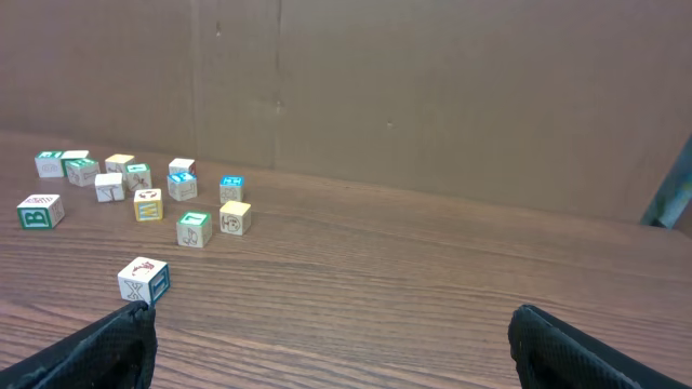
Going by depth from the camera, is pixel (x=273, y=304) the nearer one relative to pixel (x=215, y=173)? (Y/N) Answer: Y
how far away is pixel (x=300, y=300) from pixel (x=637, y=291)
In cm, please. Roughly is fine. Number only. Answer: 42
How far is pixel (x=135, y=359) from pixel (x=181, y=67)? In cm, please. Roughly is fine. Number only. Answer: 61
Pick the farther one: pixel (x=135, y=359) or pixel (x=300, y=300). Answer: pixel (x=300, y=300)
